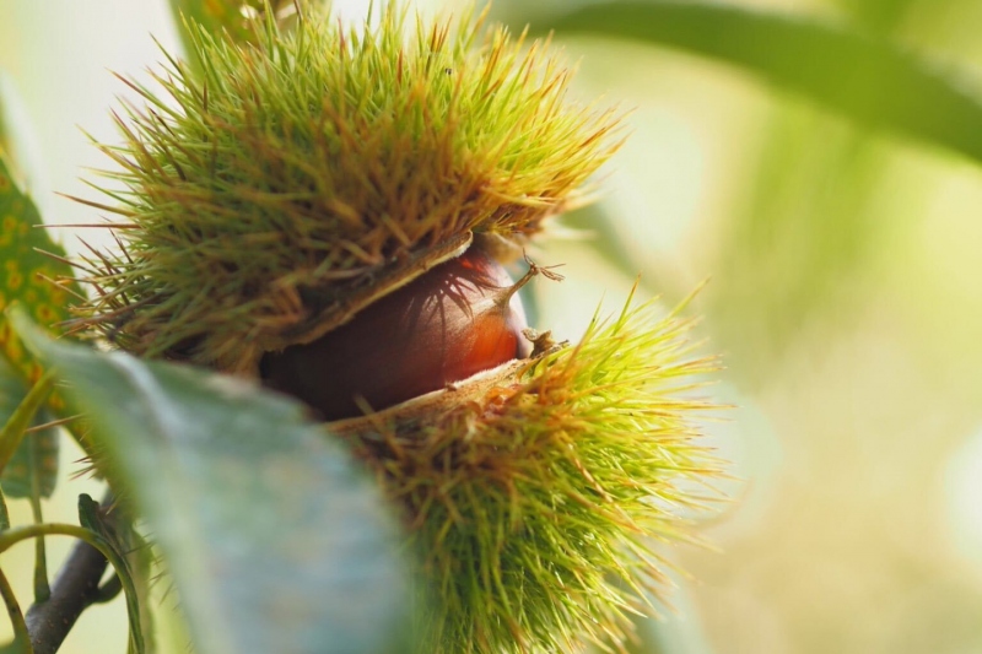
How far is the leaf stem at (74, 585) to the brown chestnut nut at (410, 341) in mm? Number only.
=> 49
How far is the twig at (68, 596) from where the picture was taken in mm? Number only.
=> 131
The twig at (68, 596) width in mm? Number only.
=> 4
how long is the brown chestnut nut at (410, 341)
Measure in mm. Number only.
=> 27
What distance is the leaf stem at (74, 585) from the camera at in mm? Number only.
=> 132
What's the distance from my viewpoint to the pale blurred stem at (38, 541) in mm? Number only.
=> 126
